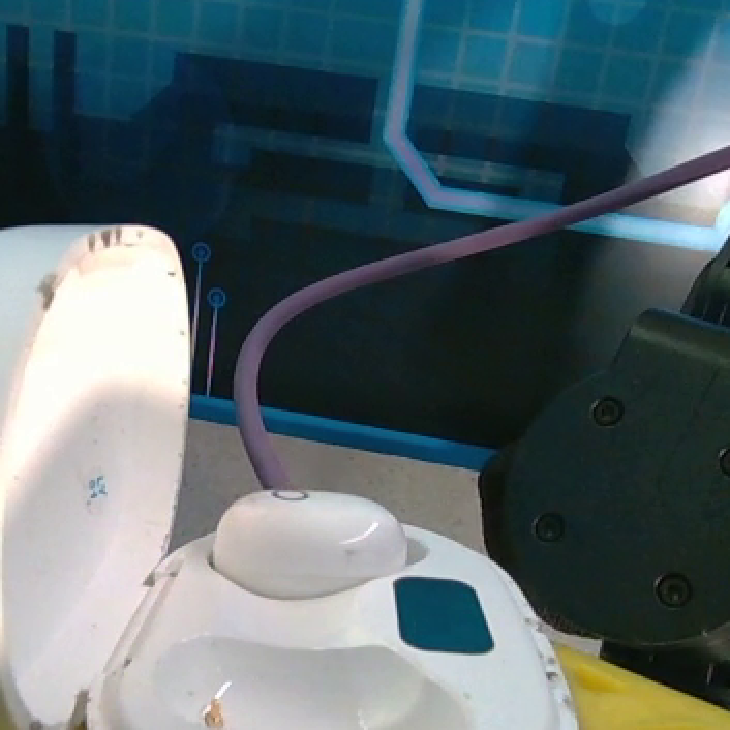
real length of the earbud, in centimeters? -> approx. 2.0 cm
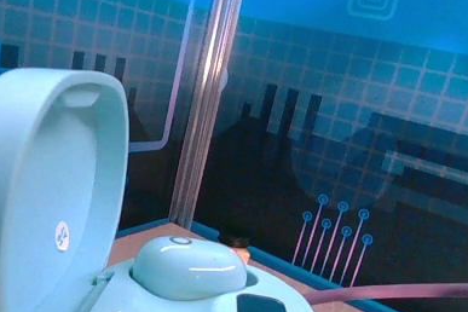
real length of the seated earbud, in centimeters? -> approx. 2.0 cm
